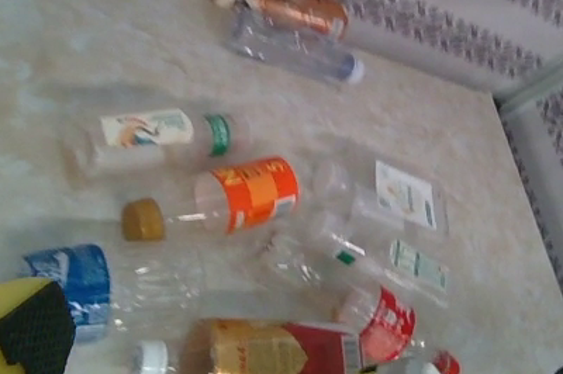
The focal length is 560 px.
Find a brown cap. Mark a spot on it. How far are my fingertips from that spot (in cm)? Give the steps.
Where the fingertips would meet: at (341, 310), depth ~ 9.4 cm
Brown cap: at (141, 217), depth ~ 42.7 cm
Forward = object depth - fingertip depth = 42.7 - 9.4 = 33.3 cm
Right of the fingertips ~ -15.2 cm
Down from the fingertips ~ 5.0 cm
Straight-line distance = sqrt(forward**2 + right**2 + down**2) = sqrt(33.3**2 + (-15.2)**2 + 5.0**2) = 36.9 cm
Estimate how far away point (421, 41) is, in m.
0.844
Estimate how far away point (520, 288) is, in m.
0.751
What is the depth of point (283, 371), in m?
0.409
